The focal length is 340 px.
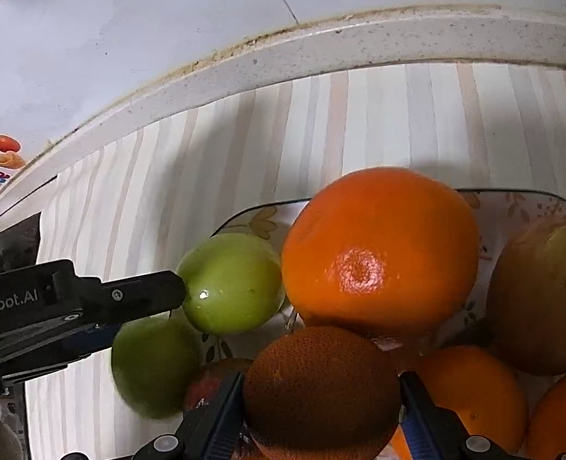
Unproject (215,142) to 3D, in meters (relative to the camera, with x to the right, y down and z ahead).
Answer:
(-0.058, -0.076, 0.281)

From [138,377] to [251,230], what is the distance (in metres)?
0.11

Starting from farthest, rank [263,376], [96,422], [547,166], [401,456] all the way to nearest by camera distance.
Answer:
[96,422] → [547,166] → [401,456] → [263,376]

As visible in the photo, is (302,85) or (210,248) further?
(302,85)

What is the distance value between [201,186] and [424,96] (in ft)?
0.60

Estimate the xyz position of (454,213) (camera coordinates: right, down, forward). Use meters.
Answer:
(0.059, -0.008, 0.108)

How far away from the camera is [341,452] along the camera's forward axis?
0.08 m

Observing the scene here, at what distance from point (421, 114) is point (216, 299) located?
0.17 meters

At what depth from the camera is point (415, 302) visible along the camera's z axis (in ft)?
0.35

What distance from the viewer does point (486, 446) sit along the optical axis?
56 mm

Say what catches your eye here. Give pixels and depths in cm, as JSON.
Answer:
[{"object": "striped pastel tabletop", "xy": [377, 113], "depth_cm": 22.0}, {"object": "brownish-yellow pear-like fruit", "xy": [560, 298], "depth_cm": 8.6}, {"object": "large glossy orange", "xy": [380, 252], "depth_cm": 10.8}, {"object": "speckled stone ledge", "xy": [377, 44], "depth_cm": 21.7}]

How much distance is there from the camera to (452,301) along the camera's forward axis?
0.361 ft

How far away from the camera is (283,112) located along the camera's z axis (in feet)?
0.85

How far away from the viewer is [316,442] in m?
0.08

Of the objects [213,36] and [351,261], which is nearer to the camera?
[351,261]

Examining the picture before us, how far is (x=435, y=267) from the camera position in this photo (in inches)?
4.11

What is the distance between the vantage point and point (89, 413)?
268 millimetres

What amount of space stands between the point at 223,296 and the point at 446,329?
0.12m
